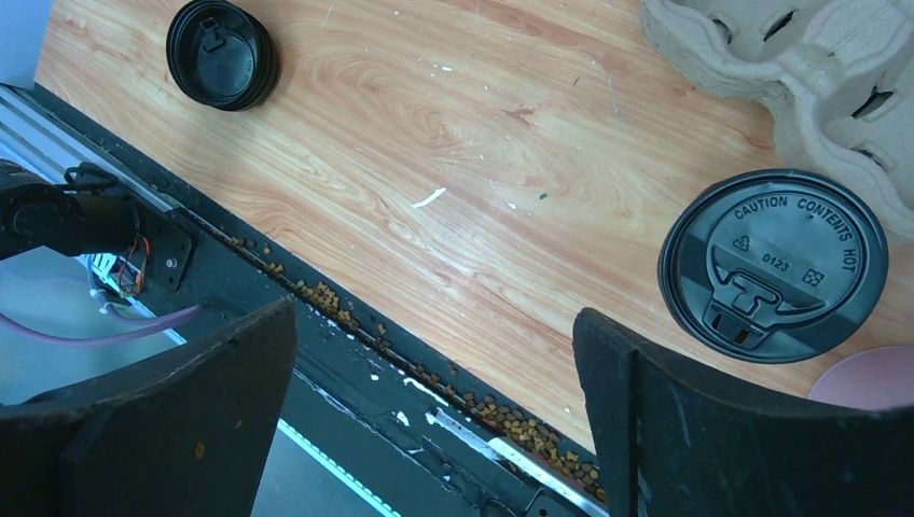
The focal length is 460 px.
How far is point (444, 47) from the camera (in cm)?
37.8
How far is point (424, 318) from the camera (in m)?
0.397
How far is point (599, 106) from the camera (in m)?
0.338
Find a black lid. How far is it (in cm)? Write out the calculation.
Location: (772, 268)
Edges: (718, 349), (830, 181)
Span in pixels = √((830 - 718)² + (349 - 181)²) = 202 px
Actual span ≈ 8.7 cm
Distance from the camera = focal length · actual span / span in pixels = 460 · 8.7 / 202 = 19.8 cm
